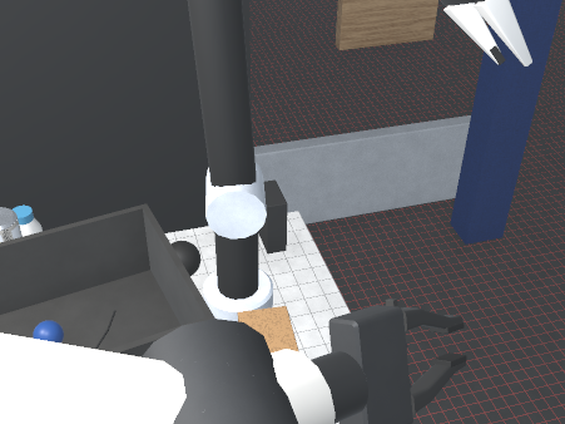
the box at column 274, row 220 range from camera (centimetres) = 117.0
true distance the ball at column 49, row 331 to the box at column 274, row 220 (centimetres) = 36.6
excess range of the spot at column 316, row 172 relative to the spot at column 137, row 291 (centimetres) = 124.5
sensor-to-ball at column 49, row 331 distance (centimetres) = 101.6
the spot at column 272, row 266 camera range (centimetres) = 118.4
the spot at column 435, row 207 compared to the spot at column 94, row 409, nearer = spot at column 94, row 409
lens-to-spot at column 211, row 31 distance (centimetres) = 83.3
